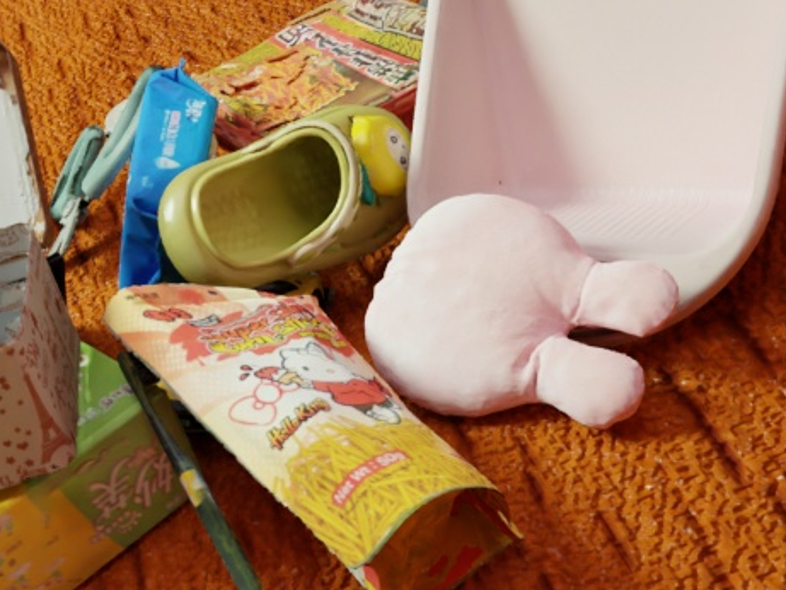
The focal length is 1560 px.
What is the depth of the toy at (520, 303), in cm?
79.9
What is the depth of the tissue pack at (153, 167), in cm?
98.3
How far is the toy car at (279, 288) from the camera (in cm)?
88.9
